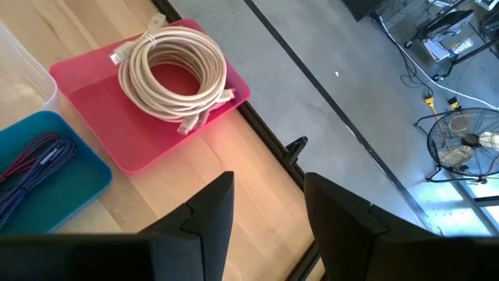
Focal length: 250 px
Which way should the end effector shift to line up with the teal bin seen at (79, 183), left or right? left
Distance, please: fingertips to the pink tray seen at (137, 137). 14.4 inches
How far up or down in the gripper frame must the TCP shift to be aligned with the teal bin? 4.9 inches down
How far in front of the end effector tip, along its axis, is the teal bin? 8.4 inches
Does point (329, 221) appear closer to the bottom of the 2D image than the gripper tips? yes
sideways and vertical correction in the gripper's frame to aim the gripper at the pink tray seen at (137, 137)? 7.6 inches left; 3.5 inches down
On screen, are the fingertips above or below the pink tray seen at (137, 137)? below
